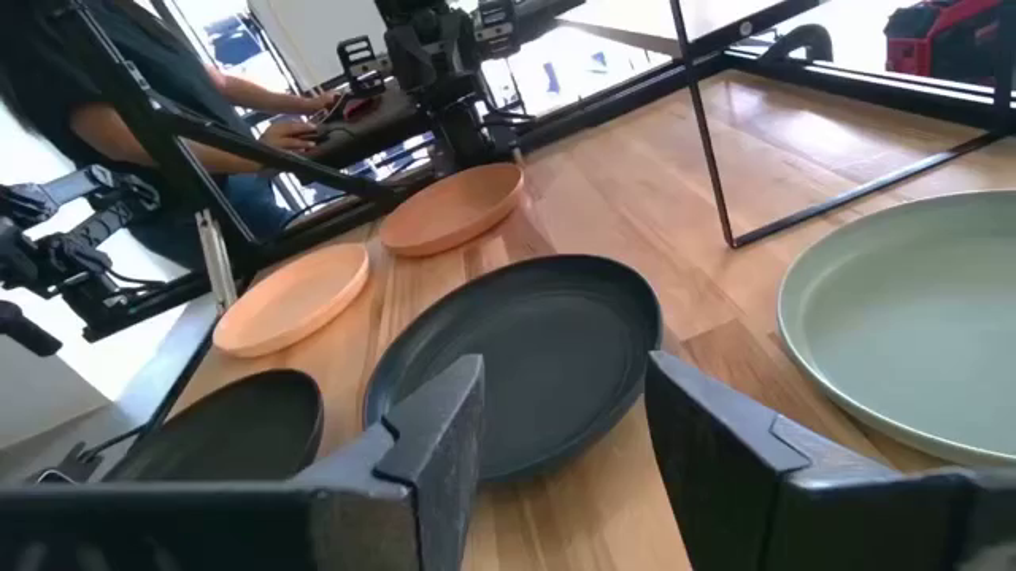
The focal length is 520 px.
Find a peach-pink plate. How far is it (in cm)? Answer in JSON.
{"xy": [311, 287], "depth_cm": 61.9}
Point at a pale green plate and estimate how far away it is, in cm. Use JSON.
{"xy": [897, 292], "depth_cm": 28.4}
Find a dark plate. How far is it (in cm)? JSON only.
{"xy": [556, 316], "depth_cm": 37.0}
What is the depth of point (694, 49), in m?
0.304
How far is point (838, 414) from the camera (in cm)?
24.1
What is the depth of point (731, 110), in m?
0.582
